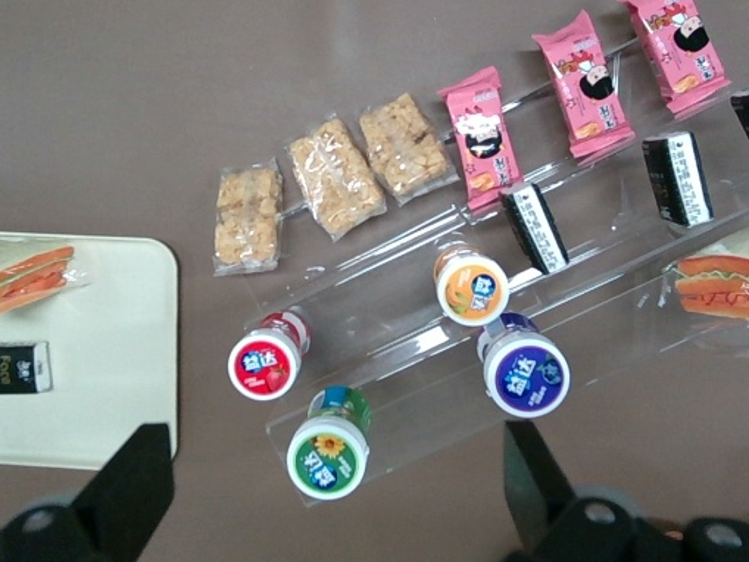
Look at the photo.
left or right from the gripper to the green gum located at (330, 453) - Left
the green gum located at (330, 453) along-axis offset from the fingertips - 21.7 centimeters
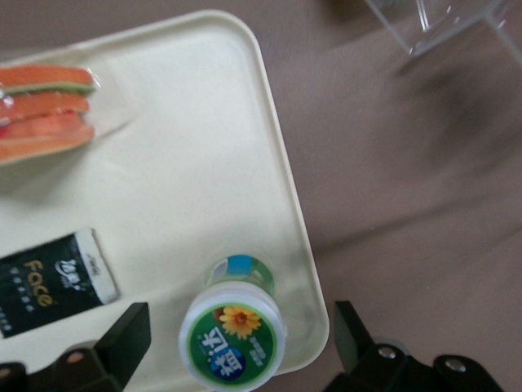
left or right from the gripper to the wrapped sandwich located at (46, 111) - Left
the black packet located at (49, 282) along-axis offset from the fingertips - 5.1 centimeters
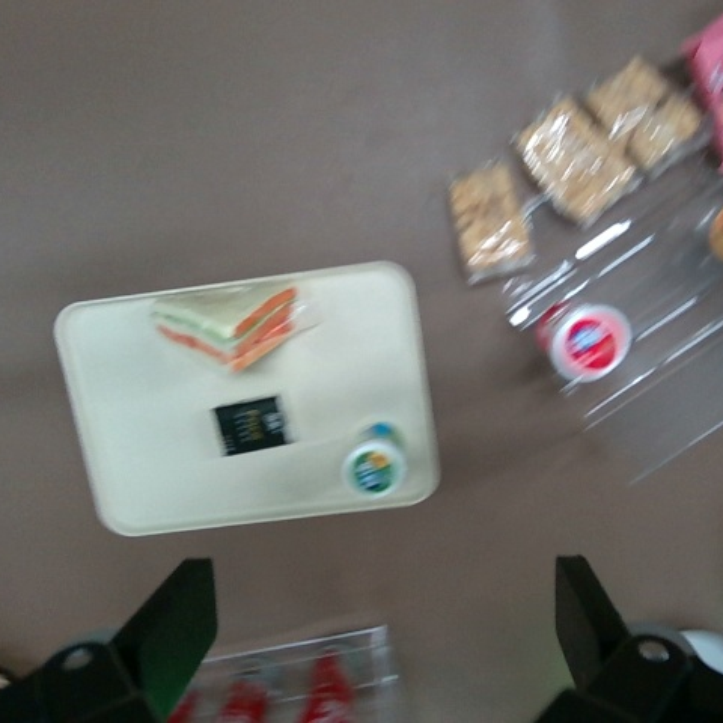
left or right from the gripper to the gum located at (377, 466) - Left
the gum located at (377, 466) along-axis offset from the fingertips - 39.2 centimeters
